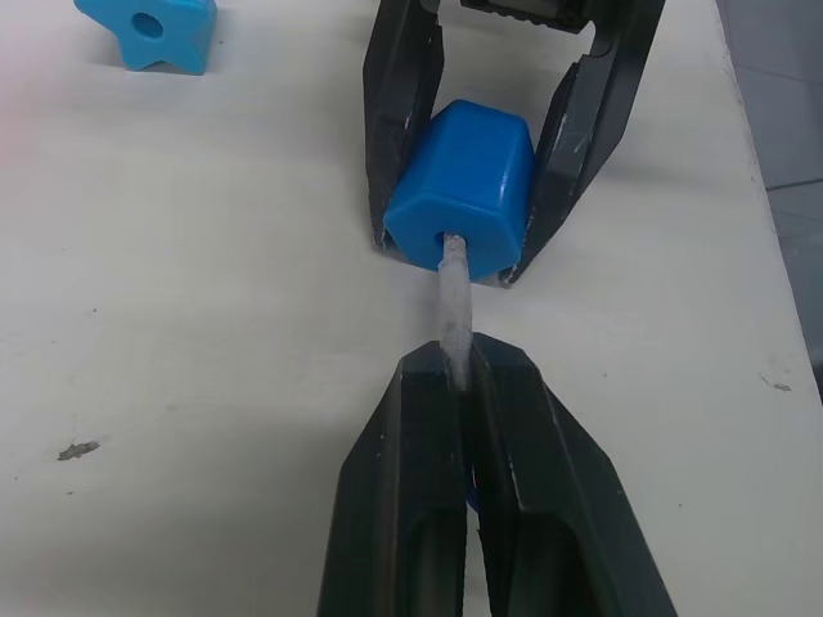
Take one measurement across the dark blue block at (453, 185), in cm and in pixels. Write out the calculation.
Actual size ≈ 2.8 cm
Endpoints: (404, 174), (527, 204)
Size in pixels = √((527 - 404)² + (204 - 174)²) = 127 px
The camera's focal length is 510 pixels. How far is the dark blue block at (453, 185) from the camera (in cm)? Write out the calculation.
Distance from the camera = focal length × actual size / size in pixels = 510 × 2.8 / 127 = 11.2 cm
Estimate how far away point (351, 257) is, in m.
0.124
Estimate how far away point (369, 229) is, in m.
0.128
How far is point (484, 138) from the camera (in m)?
0.111
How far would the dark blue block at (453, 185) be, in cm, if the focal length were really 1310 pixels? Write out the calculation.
Distance from the camera = focal length × actual size / size in pixels = 1310 × 2.8 / 127 = 28.9 cm
